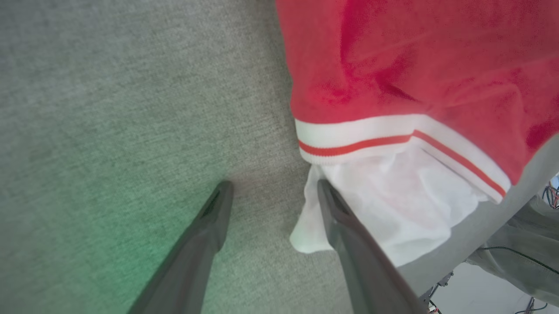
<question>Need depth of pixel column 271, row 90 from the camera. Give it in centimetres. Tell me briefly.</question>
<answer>Around 8.5 centimeters.</answer>
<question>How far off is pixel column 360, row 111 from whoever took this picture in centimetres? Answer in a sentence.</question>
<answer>That's 8.6 centimeters.</answer>
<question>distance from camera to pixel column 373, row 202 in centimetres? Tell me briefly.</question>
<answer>About 9.3 centimeters from the camera.</answer>
